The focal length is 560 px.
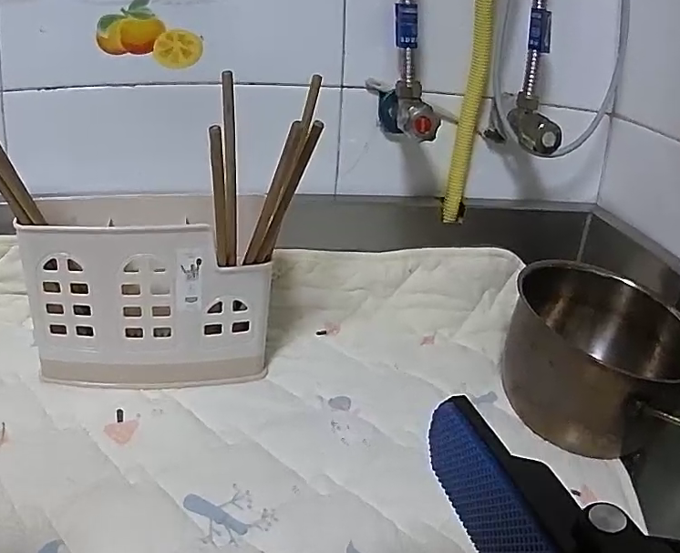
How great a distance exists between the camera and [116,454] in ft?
1.18

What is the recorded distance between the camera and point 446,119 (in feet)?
1.81

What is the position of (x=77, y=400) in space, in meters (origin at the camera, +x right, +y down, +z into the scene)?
(-0.203, 0.101, 0.402)

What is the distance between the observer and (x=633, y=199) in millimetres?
566

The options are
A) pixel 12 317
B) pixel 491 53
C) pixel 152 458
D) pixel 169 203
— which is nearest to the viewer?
pixel 152 458

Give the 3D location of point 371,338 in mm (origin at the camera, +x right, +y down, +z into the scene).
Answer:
(31, 59, 541)

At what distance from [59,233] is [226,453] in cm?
19.8

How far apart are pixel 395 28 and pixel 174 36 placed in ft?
0.67

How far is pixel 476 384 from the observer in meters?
0.49

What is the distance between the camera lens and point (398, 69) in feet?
1.71

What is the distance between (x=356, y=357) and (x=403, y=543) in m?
0.21

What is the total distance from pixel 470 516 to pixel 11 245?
0.50m

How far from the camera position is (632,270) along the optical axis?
0.54m

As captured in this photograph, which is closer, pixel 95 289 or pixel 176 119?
pixel 95 289

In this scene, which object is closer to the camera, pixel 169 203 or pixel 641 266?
pixel 169 203

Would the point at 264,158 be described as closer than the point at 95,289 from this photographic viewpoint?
No

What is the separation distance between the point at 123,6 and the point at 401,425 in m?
0.43

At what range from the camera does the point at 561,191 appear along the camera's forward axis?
61.7 centimetres

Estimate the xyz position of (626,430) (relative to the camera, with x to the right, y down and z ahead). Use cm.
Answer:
(23.0, 11.8, 38.8)

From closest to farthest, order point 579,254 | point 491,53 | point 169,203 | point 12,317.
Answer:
point 169,203
point 12,317
point 491,53
point 579,254

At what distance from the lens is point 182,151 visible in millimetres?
514

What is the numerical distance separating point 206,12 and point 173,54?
0.05m

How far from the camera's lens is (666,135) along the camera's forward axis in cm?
50.1
